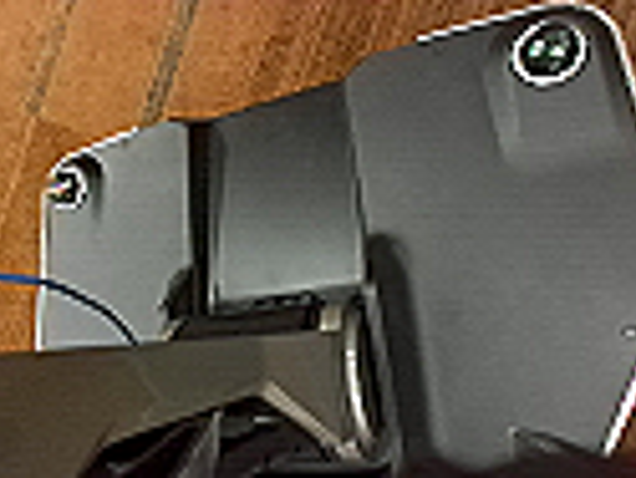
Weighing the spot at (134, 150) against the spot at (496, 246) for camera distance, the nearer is the spot at (496, 246).
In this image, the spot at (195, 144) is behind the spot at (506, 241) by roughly 13 centimetres.
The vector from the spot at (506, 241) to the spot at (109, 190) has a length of 43 centimetres.
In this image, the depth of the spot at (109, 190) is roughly 53 centimetres.
